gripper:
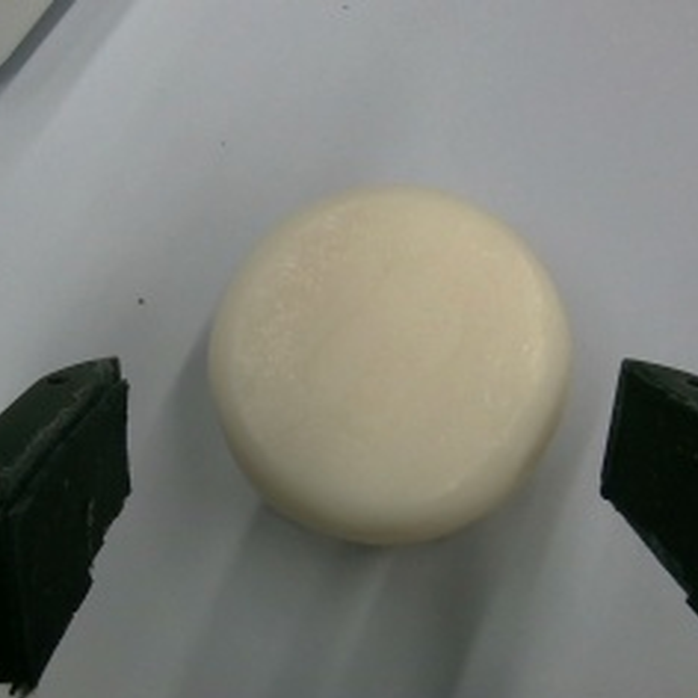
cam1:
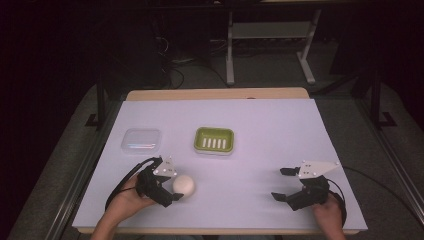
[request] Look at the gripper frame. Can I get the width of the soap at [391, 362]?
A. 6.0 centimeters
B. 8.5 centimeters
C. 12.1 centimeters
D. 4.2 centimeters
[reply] A. 6.0 centimeters
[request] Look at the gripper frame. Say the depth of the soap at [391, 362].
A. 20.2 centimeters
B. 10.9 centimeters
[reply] B. 10.9 centimeters
